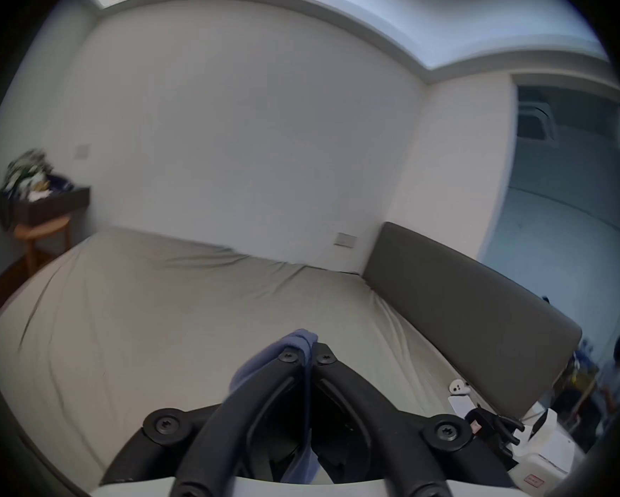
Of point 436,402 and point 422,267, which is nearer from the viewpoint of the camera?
point 436,402

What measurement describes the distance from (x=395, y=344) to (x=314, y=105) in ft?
4.838

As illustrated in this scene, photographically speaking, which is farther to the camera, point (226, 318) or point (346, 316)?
point (346, 316)

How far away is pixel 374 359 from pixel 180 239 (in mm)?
1303

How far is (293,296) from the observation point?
1.002 meters

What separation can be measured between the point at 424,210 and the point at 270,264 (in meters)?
1.095

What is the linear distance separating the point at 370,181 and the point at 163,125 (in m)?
1.486

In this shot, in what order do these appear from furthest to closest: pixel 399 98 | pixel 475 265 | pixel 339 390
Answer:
pixel 399 98 > pixel 475 265 > pixel 339 390

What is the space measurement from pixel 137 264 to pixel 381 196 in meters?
1.632

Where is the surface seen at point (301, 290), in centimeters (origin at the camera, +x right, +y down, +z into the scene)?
(-5.0, 23.0, 109.4)

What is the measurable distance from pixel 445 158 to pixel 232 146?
138.6cm

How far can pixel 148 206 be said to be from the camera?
1.033 meters

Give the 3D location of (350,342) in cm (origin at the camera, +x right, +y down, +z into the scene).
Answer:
(16.9, 39.5, 77.2)

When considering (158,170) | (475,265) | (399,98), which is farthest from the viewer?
(399,98)

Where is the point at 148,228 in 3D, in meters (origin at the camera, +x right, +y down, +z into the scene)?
(-1.095, -0.145, 1.078)

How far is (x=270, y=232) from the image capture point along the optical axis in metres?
1.334

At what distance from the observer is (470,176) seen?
35.01 inches

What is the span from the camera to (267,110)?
1050mm

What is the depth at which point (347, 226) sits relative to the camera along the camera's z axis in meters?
1.471

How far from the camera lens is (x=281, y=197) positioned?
1.276 metres

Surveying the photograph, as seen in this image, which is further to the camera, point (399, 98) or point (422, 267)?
point (399, 98)

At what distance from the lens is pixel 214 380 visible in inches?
16.82

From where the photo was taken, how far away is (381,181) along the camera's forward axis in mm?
1417
